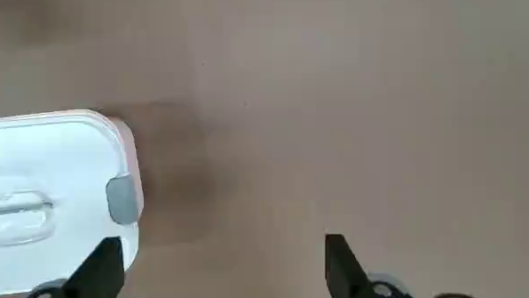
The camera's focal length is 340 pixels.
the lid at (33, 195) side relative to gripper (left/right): left
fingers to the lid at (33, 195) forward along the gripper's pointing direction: 29.4 cm
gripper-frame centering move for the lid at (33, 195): 27.9 cm to the left, 8.6 cm down
